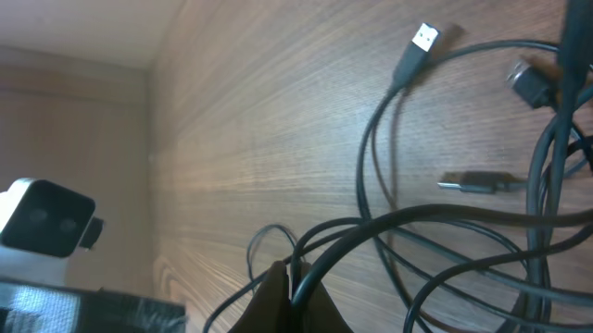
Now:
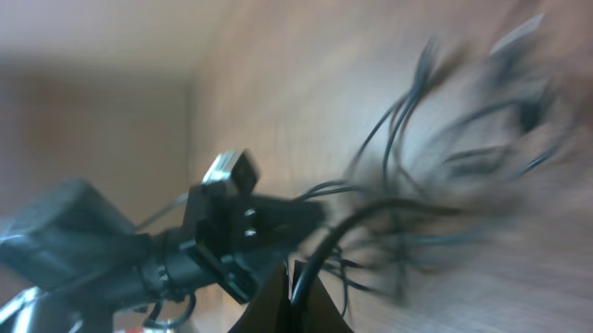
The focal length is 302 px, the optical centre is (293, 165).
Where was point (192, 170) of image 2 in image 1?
[153, 165]
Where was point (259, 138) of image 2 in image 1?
[221, 135]
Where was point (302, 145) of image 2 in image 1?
[268, 147]
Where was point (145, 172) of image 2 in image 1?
[99, 170]
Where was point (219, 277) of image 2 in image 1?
moved
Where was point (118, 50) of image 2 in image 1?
[53, 30]
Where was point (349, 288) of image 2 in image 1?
hidden
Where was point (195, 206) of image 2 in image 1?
moved
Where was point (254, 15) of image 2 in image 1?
out of view
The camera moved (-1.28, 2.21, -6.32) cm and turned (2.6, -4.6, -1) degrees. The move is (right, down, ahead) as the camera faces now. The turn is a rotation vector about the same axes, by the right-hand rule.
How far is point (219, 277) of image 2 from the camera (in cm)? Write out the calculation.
Match in image 1: it moved, so can't triangulate
Depth by eye ≈ 24.3 cm
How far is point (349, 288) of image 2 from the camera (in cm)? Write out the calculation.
Match in image 1: hidden, so can't triangulate
Depth by eye ≈ 33.4 cm
